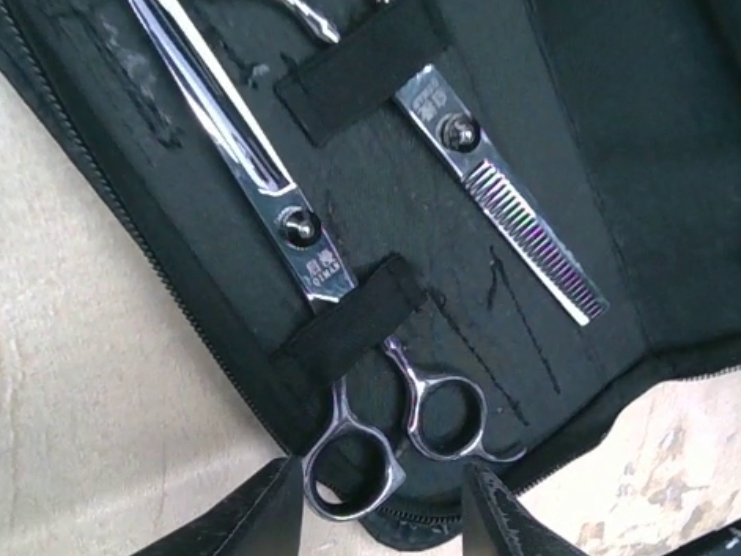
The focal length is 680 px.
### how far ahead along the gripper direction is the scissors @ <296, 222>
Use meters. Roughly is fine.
0.04 meters

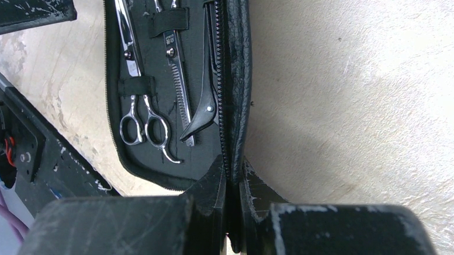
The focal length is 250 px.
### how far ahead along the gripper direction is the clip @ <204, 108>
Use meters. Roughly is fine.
0.04 meters

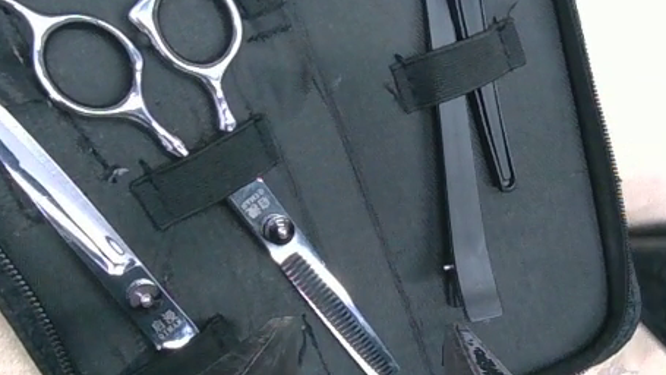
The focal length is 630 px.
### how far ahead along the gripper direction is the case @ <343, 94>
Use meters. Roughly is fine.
0.08 meters

